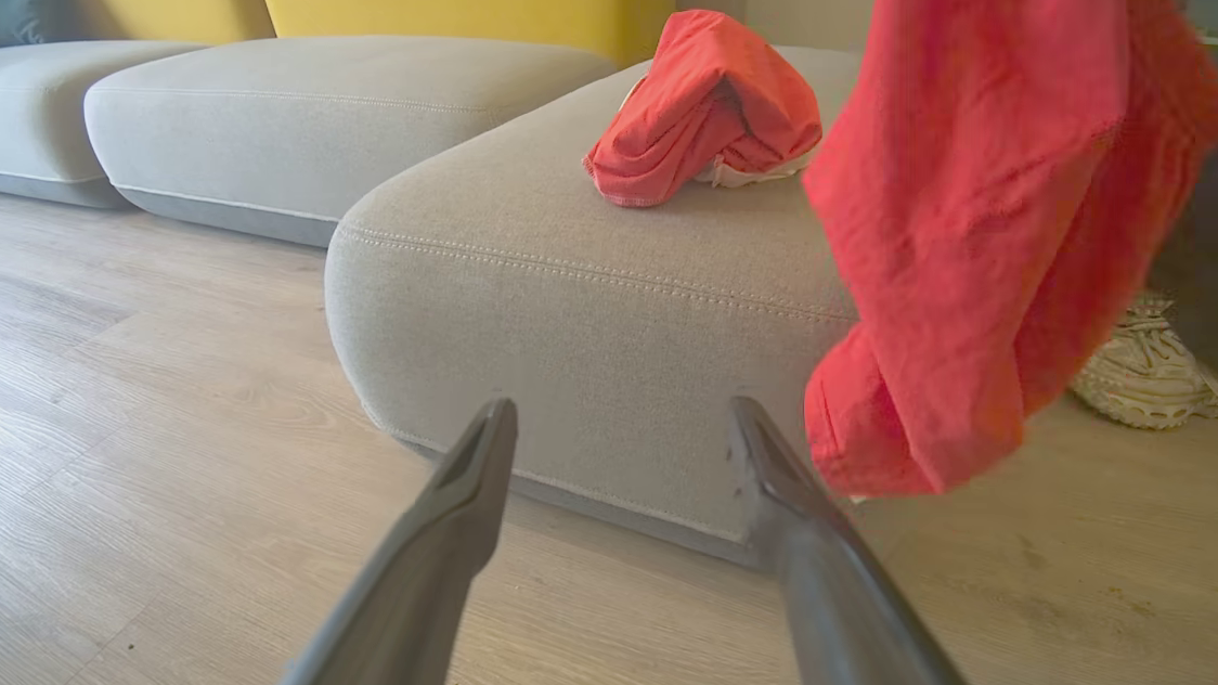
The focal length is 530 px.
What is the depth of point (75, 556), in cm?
57.3
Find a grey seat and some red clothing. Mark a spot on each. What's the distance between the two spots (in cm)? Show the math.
Grey seat: at (619, 314), depth ≈ 38.9 cm
Red clothing: at (724, 101), depth ≈ 37.1 cm
Gap in the image plane ≈ 16.7 cm
Depth gap = 38.9 - 37.1 = 1.8 cm
Straight-line distance = sqrt(gap in the image plane^2 + depth gap^2) = sqrt(16.7^2 + 1.8^2) = 16.8 cm
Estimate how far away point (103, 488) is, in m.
0.648
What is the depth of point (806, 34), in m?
1.410
